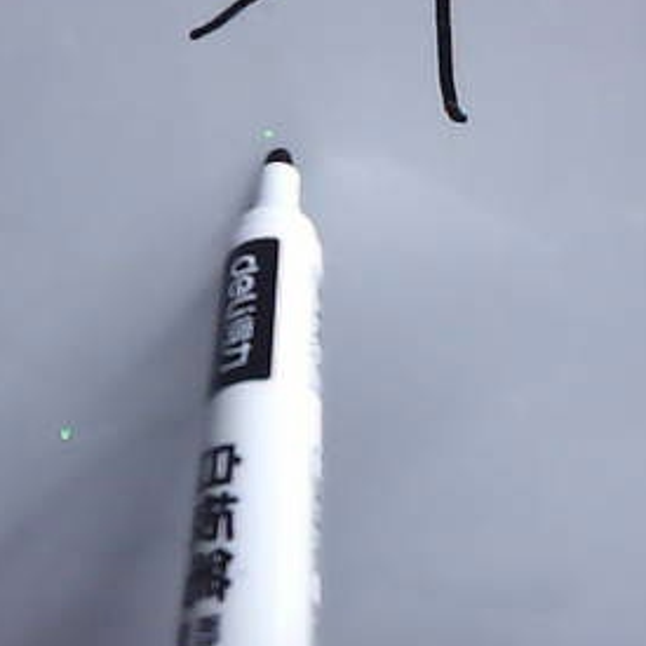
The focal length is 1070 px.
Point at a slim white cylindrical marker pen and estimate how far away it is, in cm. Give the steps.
Pixel: (243, 522)
Opposite edges: (194, 510), (318, 526)
Span in pixels = sqrt((318 - 194)^2 + (526 - 510)^2) = 125 px
True span ≈ 1.4 cm
Depth = focal length * true span / span in pixels = 1070 * 1.4 / 125 = 12.0 cm
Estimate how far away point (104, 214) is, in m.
0.19
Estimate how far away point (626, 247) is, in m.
0.17
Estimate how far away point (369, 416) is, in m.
0.19
